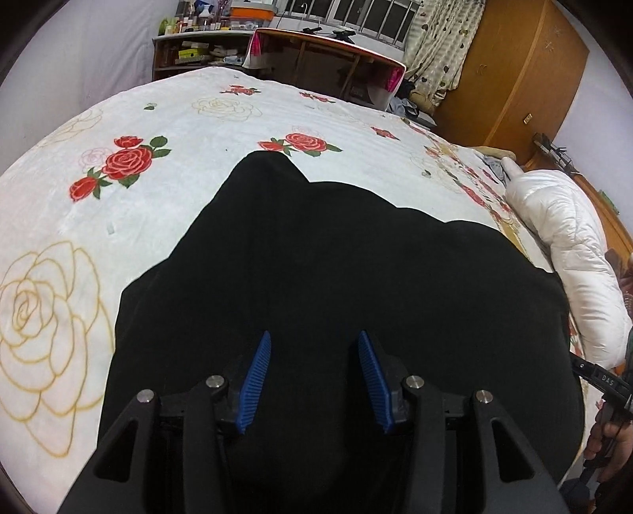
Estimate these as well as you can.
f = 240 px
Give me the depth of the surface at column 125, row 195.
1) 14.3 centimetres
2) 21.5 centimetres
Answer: 2
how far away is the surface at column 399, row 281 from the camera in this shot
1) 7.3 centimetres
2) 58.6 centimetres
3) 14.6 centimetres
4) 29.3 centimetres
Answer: 3
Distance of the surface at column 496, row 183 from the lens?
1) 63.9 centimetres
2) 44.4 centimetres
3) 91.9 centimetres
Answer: 3
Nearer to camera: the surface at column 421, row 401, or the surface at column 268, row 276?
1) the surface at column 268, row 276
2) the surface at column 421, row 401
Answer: 2
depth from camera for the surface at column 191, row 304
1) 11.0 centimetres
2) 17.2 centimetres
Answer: 1
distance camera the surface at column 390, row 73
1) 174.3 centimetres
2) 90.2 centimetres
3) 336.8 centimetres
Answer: 2
